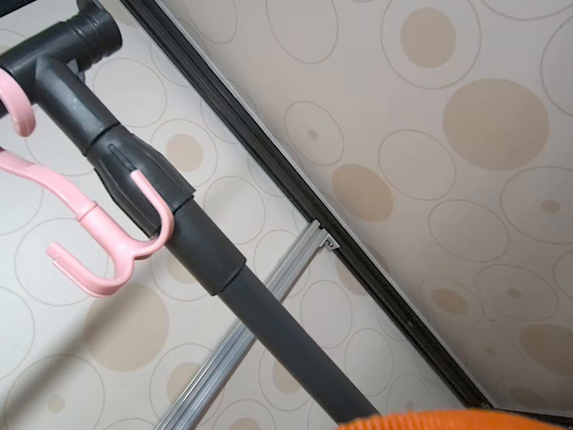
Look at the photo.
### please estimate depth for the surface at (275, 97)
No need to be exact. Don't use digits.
six hundred sixteen millimetres

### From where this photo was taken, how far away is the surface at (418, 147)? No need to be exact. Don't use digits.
five hundred twenty-two millimetres

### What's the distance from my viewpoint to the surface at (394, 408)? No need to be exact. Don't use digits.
seven hundred fourteen millimetres

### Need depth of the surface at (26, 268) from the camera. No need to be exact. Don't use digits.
four hundred ninety-seven millimetres

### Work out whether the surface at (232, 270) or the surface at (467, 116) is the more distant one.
the surface at (467, 116)

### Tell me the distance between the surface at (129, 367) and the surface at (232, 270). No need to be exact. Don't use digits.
three hundred ninety-two millimetres

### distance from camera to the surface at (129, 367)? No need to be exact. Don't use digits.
five hundred twenty-seven millimetres

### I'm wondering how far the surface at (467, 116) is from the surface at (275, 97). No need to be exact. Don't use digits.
two hundred seventy-four millimetres

